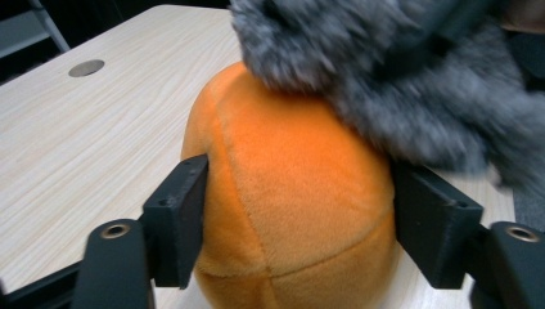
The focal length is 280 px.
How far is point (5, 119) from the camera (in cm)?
33.0
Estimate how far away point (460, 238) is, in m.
0.068
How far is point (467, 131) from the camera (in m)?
0.078
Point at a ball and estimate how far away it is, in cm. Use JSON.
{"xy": [289, 180], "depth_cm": 7.6}
